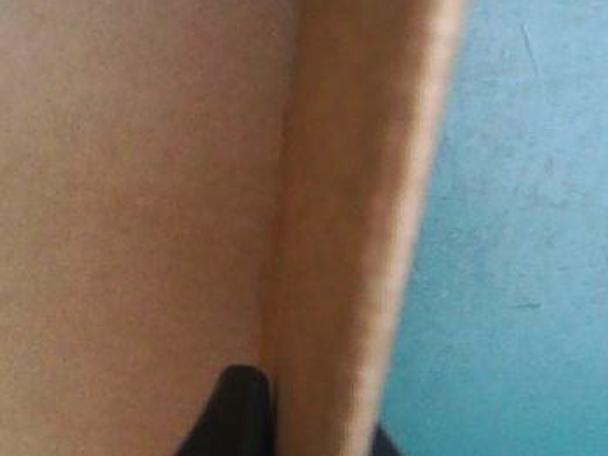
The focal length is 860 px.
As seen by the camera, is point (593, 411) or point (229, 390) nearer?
point (229, 390)

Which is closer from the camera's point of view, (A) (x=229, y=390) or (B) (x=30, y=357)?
(A) (x=229, y=390)

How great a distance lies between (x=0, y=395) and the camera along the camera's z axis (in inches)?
8.65

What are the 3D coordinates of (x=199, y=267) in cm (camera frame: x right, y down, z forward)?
(-2.6, 1.0, 21.5)

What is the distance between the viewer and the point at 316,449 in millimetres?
89

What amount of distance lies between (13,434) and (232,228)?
78 millimetres

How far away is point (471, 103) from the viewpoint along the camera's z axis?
0.699ft

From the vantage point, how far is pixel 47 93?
0.205 meters

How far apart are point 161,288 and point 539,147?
10.1cm

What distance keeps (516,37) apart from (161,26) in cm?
8.6

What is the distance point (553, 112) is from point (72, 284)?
12.7 cm

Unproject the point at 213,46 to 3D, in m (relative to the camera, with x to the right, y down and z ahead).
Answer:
(-0.022, -0.044, 0.205)

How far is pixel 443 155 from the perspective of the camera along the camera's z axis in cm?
21.6

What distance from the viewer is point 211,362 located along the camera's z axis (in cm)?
21.9

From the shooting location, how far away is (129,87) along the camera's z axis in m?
0.206

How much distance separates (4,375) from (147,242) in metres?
0.050

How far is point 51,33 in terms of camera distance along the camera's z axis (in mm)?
203

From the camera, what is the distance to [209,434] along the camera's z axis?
98mm

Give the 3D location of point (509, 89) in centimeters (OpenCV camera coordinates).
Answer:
(5.0, -3.4, 21.3)

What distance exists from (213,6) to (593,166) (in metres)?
0.101
